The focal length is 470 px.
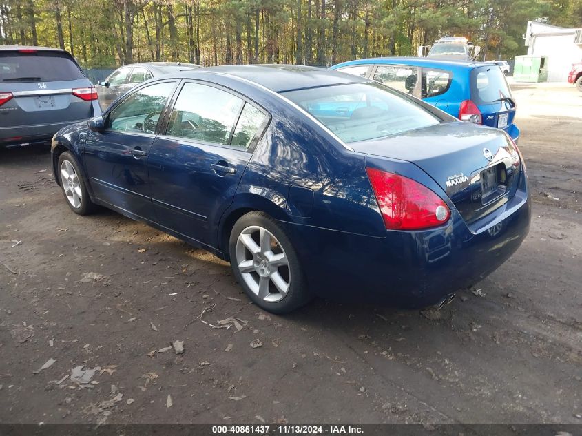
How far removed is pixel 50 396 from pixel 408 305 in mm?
2031

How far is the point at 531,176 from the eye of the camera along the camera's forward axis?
7.07 metres

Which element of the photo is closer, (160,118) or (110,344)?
(110,344)

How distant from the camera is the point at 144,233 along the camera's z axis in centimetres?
493

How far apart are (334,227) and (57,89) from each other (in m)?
6.81

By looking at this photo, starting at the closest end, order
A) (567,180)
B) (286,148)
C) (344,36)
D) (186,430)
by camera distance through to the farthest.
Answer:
(186,430) → (286,148) → (567,180) → (344,36)

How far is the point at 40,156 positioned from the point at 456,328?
8315 mm

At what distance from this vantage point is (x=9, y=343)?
3.05 meters

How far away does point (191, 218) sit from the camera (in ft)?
12.2

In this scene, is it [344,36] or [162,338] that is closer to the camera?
[162,338]

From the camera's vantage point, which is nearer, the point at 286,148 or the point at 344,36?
the point at 286,148

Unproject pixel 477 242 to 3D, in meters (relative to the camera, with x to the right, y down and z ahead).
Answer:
(1.08, 0.14, 2.75)

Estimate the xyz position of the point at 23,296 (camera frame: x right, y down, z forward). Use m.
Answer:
(-2.06, 0.60, 3.63)

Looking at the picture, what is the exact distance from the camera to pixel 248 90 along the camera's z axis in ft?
11.1

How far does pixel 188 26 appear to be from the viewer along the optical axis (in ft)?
130

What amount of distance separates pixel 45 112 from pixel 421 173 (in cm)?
705

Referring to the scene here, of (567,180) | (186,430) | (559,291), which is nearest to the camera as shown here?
(186,430)

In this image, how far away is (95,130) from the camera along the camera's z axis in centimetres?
461

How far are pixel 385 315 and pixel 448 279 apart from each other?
777 millimetres

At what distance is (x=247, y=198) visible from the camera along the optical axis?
316cm

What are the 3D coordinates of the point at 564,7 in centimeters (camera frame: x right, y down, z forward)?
(3744, -2876, 6481)

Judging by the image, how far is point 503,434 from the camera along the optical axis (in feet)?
7.41

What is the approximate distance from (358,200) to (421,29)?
58.1m
